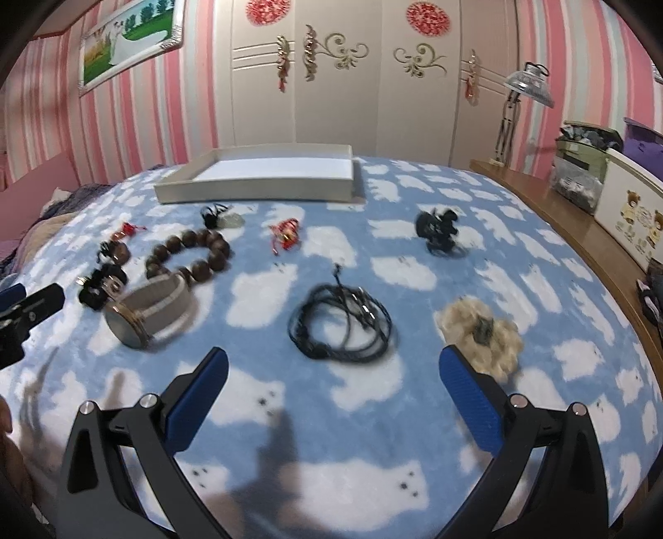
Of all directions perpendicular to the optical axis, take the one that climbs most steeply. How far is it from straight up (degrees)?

39

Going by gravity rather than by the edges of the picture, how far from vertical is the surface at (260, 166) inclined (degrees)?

89

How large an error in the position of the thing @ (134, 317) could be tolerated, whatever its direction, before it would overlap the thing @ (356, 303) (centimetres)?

7.9

